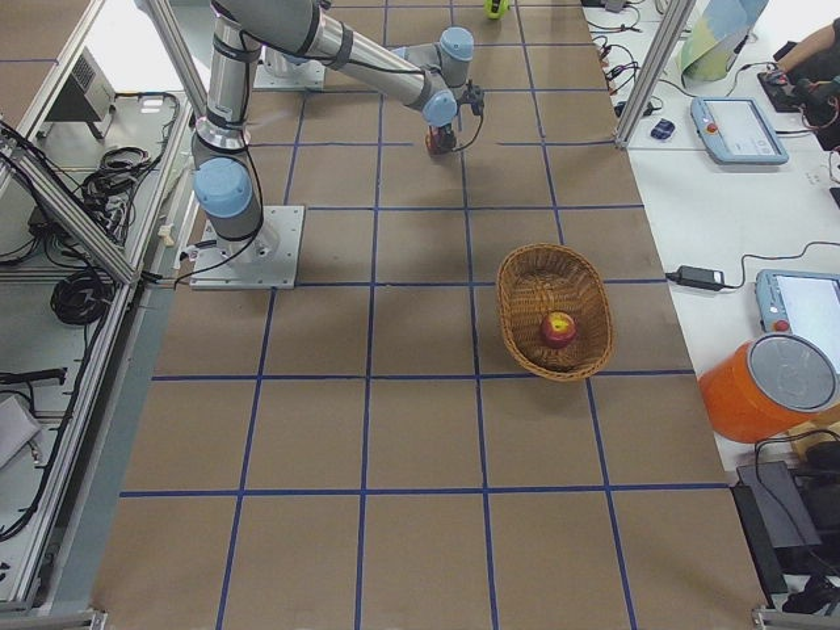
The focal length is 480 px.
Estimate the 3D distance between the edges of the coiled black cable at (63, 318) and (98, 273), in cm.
20.8
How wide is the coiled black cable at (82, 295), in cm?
21.4
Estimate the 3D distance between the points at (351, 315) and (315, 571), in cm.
52.8
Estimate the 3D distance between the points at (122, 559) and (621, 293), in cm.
117.4
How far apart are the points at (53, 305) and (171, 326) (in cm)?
111.5
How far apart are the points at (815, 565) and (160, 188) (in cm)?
256.2
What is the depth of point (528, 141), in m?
1.422
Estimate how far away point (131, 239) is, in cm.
206.7
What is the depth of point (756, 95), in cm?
161.7
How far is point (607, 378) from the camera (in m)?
1.055
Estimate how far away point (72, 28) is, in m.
1.672
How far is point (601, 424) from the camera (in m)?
1.005
